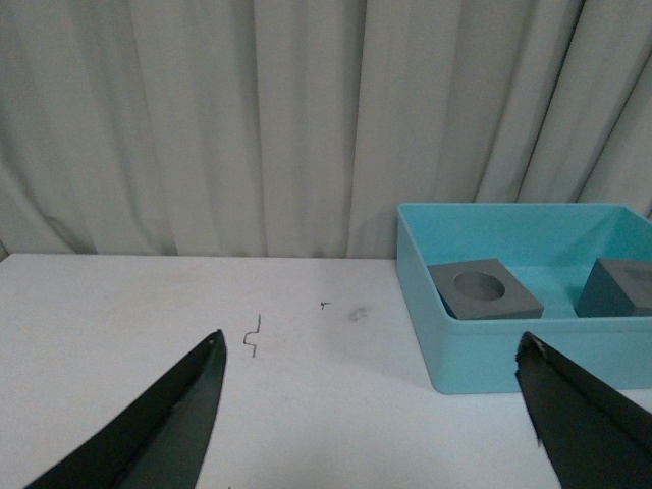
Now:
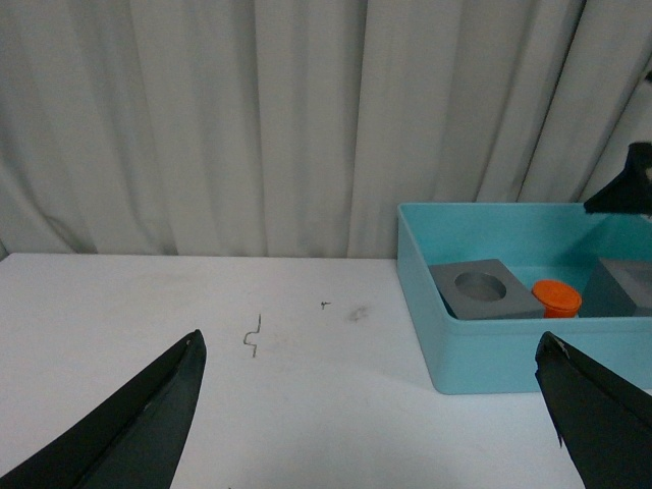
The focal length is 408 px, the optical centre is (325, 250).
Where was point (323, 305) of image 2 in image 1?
[322, 305]
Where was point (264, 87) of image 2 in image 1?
[263, 87]
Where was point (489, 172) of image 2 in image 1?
[488, 172]
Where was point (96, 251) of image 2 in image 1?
[95, 251]
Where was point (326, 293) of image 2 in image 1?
[326, 294]
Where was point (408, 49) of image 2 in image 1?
[407, 49]
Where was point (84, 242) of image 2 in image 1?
[83, 243]
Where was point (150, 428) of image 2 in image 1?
on the gripper
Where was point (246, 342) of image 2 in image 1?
[245, 342]
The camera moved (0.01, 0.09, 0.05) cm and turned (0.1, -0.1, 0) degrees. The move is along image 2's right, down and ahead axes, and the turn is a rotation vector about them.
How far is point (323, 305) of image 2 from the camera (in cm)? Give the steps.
In image 1: (322, 305)
Lens distortion: small
With the camera's turn undone = (322, 305) rotated by (-0.1, 0.1, 0) degrees = (323, 306)
Shift in y = 306 - 305 = 1 px, too small to triangulate
Depth by eye ≈ 51.1 cm
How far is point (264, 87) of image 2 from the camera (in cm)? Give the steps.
In image 1: (263, 87)
Lens distortion: small
With the camera's turn undone = (263, 87) rotated by (-0.1, 0.1, 0) degrees = (264, 88)
Shift in y = 88 - 87 = 1 px, too small to triangulate
Depth by eye ≈ 45.0 cm
